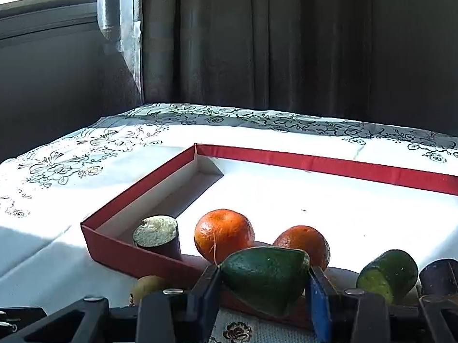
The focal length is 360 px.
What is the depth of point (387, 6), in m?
1.123
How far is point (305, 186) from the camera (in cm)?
37.3
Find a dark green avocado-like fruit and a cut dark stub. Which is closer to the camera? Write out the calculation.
Dark green avocado-like fruit: at (267, 277), depth ~ 12.3 cm
Cut dark stub: at (155, 233), depth ~ 25.4 cm
Compare the depths: 12.3 < 25.4
Closer to the camera: dark green avocado-like fruit
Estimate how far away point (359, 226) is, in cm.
31.1
